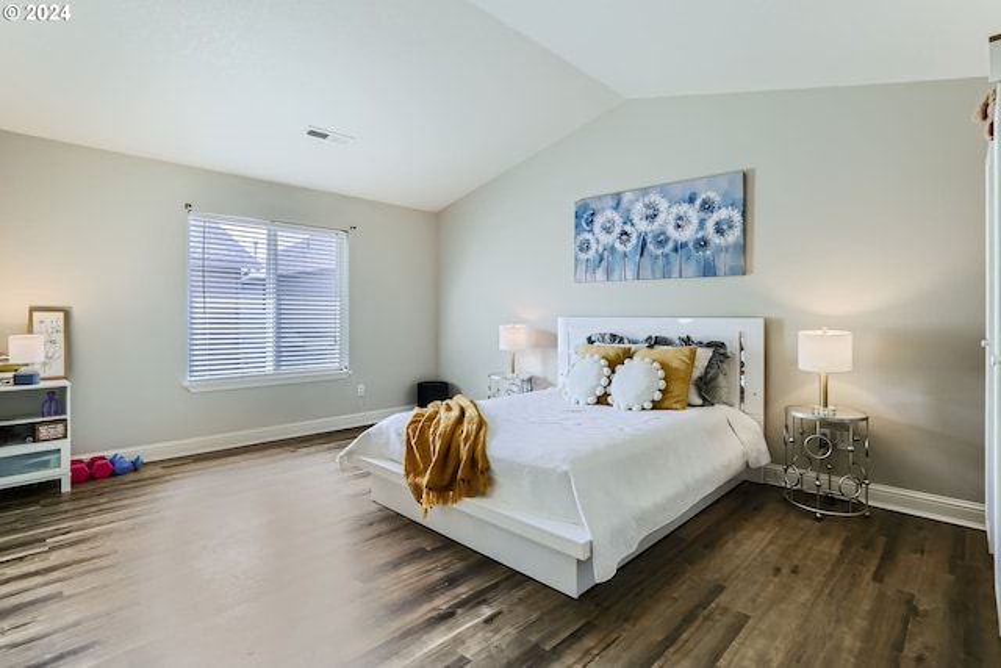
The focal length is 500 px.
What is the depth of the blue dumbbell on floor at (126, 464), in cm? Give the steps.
Edges: (109, 463), (144, 463)
Real size ~ 26.6 cm
Size in pixels = 144 - 109 = 35 px
Depth = focal length * real size / size in pixels = 500 * 26.6 / 35 = 380.0 cm
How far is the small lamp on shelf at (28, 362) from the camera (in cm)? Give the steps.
Edges: (27, 333), (27, 385)
Real size ~ 34.2 cm
Size in pixels = 385 - 333 = 52 px
Depth = focal length * real size / size in pixels = 500 * 34.2 / 52 = 328.8 cm
